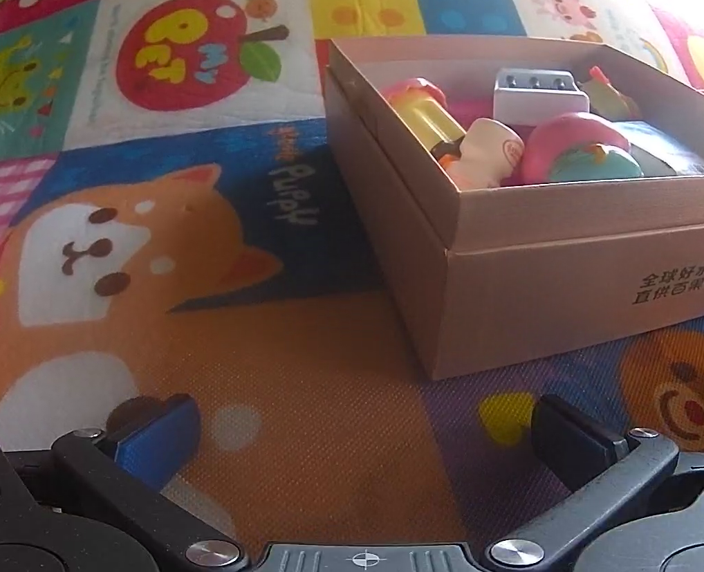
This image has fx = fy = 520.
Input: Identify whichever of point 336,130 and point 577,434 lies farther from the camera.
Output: As for point 336,130 and point 577,434, the farther away is point 336,130.
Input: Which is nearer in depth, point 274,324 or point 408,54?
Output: In the depth comparison of point 274,324 and point 408,54, the closer one is point 274,324.
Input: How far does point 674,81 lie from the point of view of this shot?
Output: Point 674,81 has a depth from the camera of 24.2 cm.
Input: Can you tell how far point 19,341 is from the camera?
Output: Measured from the camera, point 19,341 is 18.0 cm away.
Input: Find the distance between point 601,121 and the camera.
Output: Point 601,121 lies at roughly 19.7 cm from the camera.
